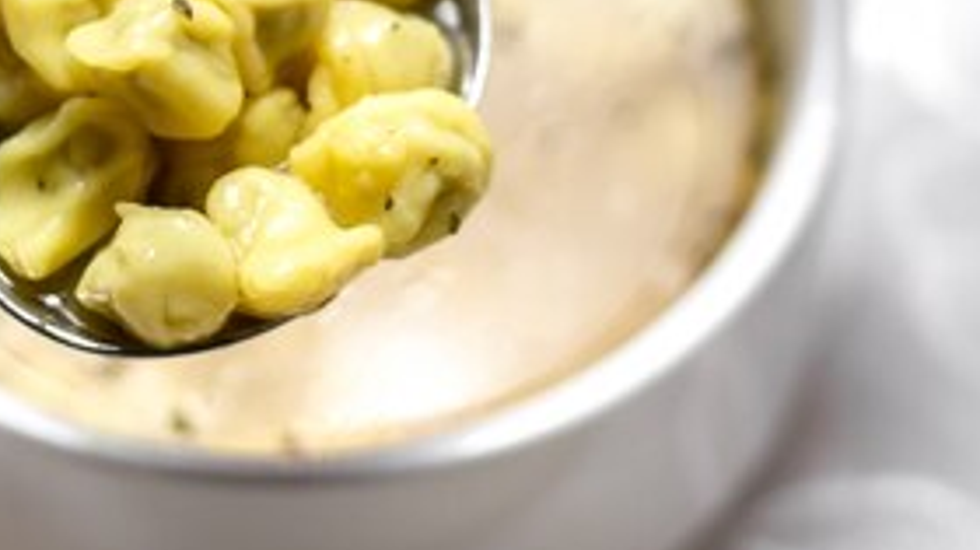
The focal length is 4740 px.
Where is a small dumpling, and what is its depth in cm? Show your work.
Location: (400, 166)
Edges: (288, 166), (488, 162)
Span in pixels = √((488 − 288)² + (166 − 162)²) = 200 px
Actual span ≈ 1.9 cm
Depth = focal length × actual span / span in pixels = 4740 × 1.9 / 200 = 45.0 cm
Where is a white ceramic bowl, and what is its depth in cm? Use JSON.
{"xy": [190, 516], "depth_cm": 48.4}
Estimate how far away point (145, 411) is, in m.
0.501
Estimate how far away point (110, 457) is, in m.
0.478
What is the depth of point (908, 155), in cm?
58.0
